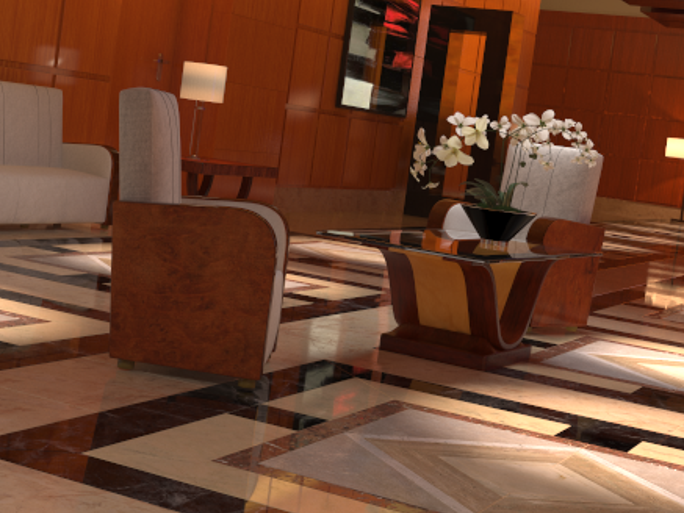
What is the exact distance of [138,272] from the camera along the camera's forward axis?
4.63 metres

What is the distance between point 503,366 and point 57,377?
7.40 feet

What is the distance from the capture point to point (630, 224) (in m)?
22.5

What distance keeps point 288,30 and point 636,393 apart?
25.9 ft

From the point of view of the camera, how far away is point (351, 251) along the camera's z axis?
10633 millimetres

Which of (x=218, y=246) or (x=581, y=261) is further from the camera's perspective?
(x=581, y=261)

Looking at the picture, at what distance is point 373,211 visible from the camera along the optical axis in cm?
1628

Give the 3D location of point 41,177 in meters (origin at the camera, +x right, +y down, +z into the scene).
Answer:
(-1.92, -0.50, 8.72)

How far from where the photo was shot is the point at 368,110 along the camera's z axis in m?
15.4

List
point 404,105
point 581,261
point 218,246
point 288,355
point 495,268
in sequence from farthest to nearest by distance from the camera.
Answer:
point 404,105 > point 581,261 > point 495,268 > point 288,355 > point 218,246

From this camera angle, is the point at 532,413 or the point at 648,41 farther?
the point at 648,41

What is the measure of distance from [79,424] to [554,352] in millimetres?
3314

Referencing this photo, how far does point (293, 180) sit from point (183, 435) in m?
10.2

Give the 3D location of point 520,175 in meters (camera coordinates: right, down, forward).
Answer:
(0.97, -0.45, 7.77)

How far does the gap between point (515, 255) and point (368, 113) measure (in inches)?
394

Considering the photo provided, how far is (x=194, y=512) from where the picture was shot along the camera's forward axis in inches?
126

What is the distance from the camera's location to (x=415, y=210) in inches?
651

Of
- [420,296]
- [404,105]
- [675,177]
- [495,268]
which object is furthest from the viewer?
[675,177]

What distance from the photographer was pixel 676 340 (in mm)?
7870

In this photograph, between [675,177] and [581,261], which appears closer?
[581,261]

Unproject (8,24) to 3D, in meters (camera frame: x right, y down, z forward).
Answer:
(-2.30, -1.60, 9.35)

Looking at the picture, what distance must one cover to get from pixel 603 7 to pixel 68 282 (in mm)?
22122

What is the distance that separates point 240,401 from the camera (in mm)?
4491
